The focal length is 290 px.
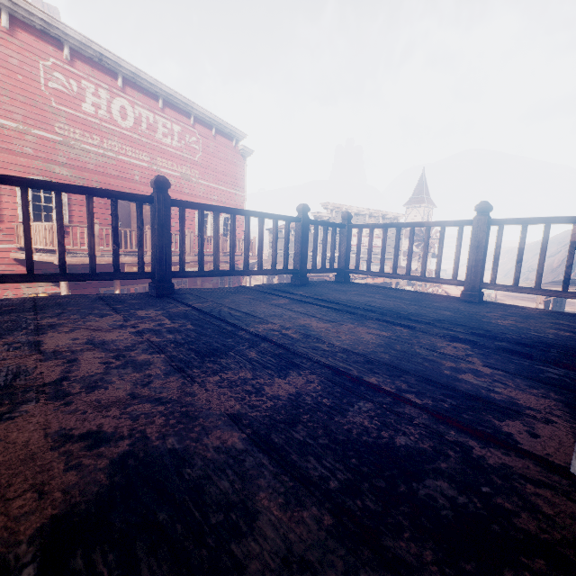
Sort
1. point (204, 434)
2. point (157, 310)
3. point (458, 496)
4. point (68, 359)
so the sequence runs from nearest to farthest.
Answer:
point (458, 496) → point (204, 434) → point (68, 359) → point (157, 310)

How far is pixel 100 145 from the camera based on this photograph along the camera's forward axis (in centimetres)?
1195

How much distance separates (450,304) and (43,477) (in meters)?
3.27

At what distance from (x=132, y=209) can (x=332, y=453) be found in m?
19.8

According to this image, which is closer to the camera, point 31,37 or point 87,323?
point 87,323

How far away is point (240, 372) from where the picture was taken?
119cm

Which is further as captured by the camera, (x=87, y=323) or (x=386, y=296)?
(x=386, y=296)

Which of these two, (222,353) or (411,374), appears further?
(222,353)

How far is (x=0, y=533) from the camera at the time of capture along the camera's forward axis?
49 cm

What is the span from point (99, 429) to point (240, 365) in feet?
1.88

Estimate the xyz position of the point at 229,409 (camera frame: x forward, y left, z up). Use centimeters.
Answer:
(90, 18, -38)

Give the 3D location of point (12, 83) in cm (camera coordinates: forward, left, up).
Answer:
(944, 904, 671)

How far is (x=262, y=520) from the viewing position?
0.53 m

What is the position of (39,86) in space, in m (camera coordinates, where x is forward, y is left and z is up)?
(10.05, 8.68, 7.02)

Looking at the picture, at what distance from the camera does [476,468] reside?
2.34 feet

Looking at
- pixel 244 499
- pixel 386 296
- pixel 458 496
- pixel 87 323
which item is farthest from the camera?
pixel 386 296

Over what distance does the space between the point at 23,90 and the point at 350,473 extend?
14.6 m

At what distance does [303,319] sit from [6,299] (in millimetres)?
2333

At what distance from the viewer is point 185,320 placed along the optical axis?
1.95 meters

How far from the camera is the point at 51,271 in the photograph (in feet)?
35.9

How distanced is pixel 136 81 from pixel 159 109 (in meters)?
1.42

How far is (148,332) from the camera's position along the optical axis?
5.35 feet

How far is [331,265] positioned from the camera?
453cm
